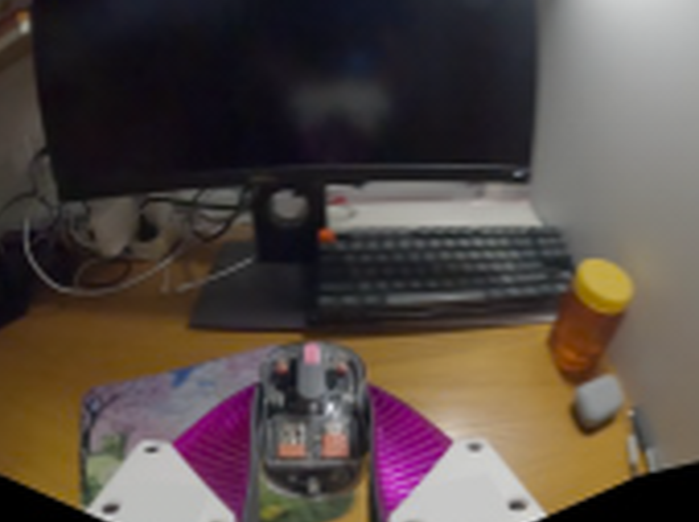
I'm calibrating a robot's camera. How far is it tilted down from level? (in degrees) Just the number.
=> 36
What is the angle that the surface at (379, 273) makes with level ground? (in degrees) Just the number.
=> 14
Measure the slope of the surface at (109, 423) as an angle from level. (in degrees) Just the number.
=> 1
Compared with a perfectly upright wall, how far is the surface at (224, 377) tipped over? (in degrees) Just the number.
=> 90
